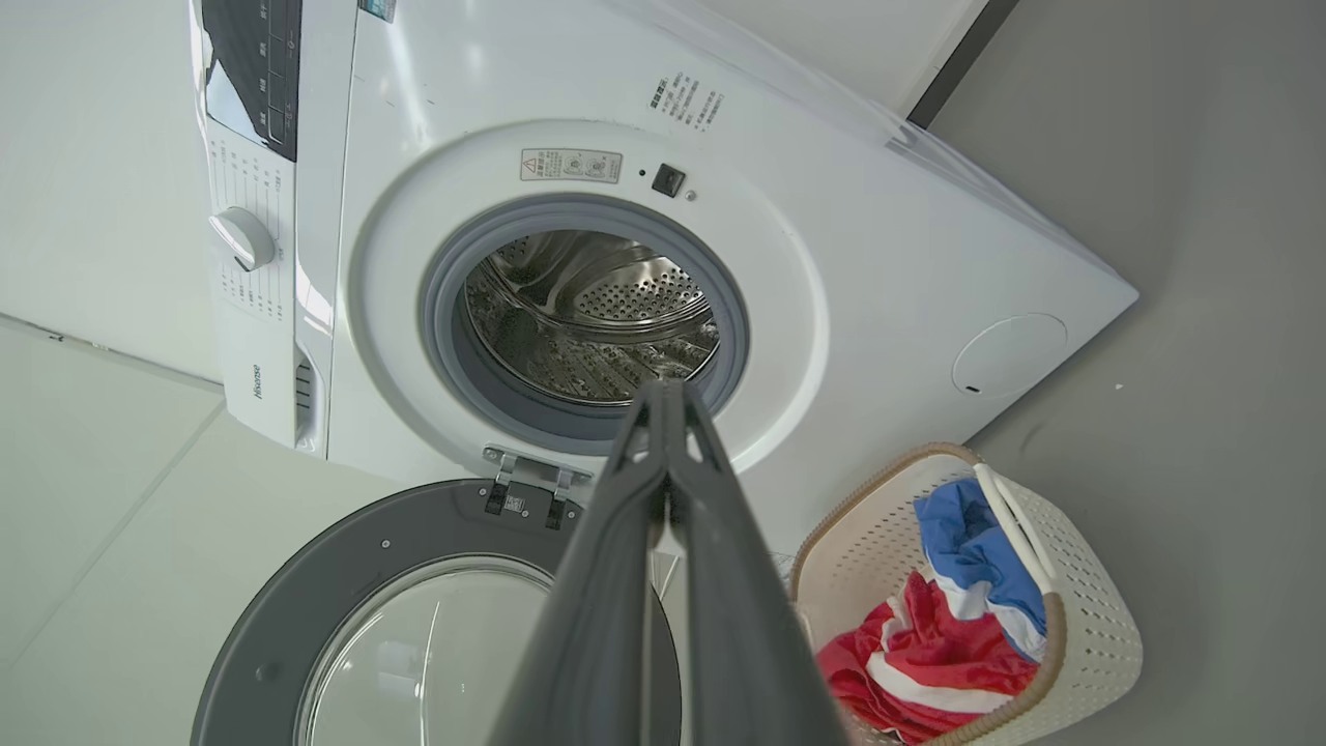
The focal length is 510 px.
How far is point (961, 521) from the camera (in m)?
0.479
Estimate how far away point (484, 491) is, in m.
0.618
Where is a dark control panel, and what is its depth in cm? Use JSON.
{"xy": [249, 61], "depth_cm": 36.0}
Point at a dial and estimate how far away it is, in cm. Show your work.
Position in the image: (242, 239)
Opposite edges: (226, 209), (255, 268)
Span in pixels = sqrt((255 - 226)^2 + (268 - 209)^2) = 66 px
Physical span ≈ 5.3 cm
Distance from the camera = focal length * physical span / span in pixels = 510 * 5.3 / 66 = 41.0 cm
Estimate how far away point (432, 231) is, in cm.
45.1
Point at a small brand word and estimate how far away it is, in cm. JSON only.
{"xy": [257, 382], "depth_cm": 57.4}
